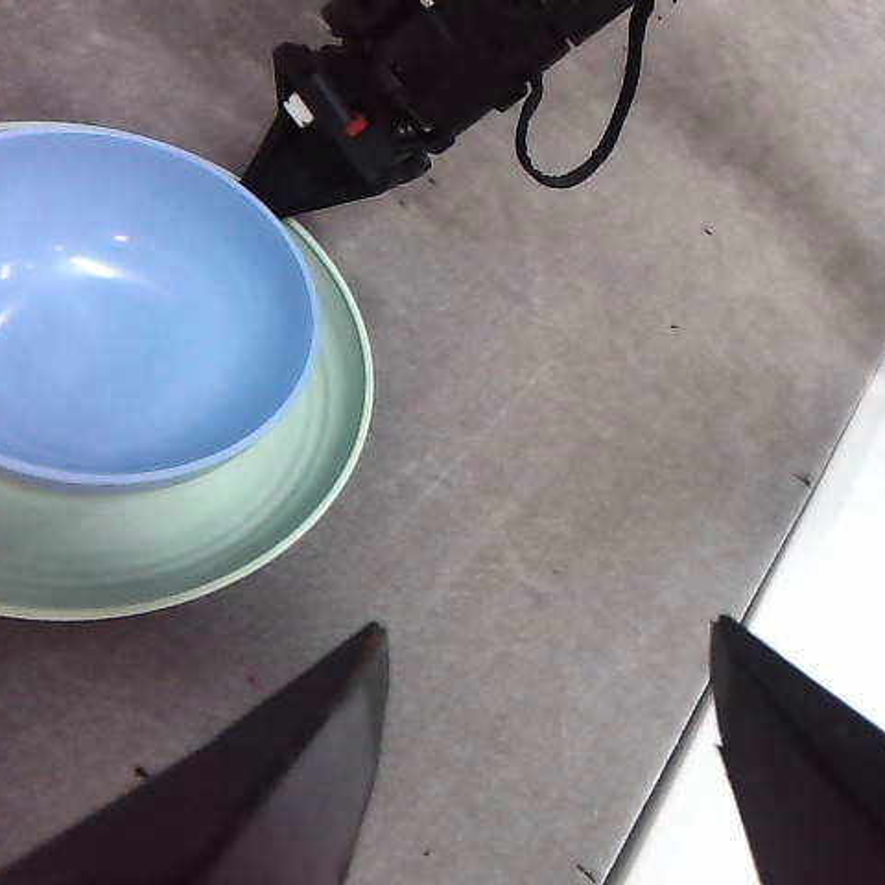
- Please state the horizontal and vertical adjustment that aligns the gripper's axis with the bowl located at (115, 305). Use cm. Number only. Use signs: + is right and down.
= -16.0, -1.1
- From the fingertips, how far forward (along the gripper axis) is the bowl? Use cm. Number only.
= 20.0
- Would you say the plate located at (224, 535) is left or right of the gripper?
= left
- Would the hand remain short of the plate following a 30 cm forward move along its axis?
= No.
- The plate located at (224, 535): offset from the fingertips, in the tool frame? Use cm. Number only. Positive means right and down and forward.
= -11.4, 6.0, 15.6
